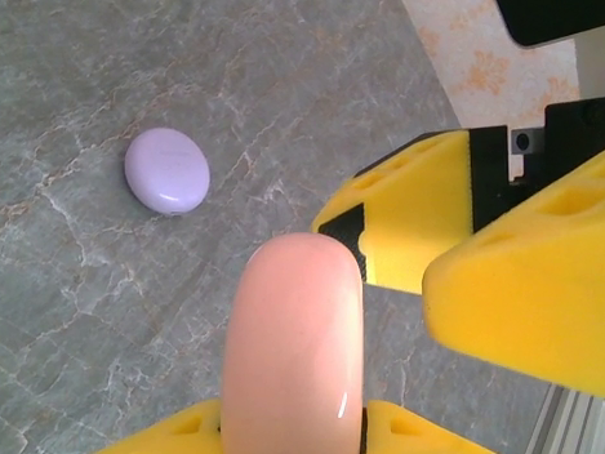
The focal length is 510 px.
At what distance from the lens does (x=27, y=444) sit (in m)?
0.204

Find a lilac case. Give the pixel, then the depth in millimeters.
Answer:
(167, 170), 274 millimeters

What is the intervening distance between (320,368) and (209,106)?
298mm

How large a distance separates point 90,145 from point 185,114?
0.071m

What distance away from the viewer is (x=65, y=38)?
277mm

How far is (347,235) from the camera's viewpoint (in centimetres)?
14.7

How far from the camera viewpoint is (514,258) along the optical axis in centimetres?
8.3

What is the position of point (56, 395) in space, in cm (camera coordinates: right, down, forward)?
(-10.9, 7.4, 21.8)

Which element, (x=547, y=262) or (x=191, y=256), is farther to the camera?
(x=191, y=256)

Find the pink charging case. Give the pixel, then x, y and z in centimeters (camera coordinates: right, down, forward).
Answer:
[293,372], at (-0.1, 1.9, 6.4)

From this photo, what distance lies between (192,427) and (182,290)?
0.206 metres

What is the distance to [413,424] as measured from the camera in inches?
3.04

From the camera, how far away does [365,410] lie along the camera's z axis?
8.2 centimetres

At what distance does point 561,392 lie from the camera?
1.960 ft

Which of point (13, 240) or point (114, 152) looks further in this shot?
point (114, 152)

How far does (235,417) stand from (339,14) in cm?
49.1

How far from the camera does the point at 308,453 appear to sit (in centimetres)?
6.4

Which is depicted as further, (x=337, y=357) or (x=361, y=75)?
(x=361, y=75)

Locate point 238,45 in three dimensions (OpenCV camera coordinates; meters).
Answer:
(-0.048, -0.134, 0.378)
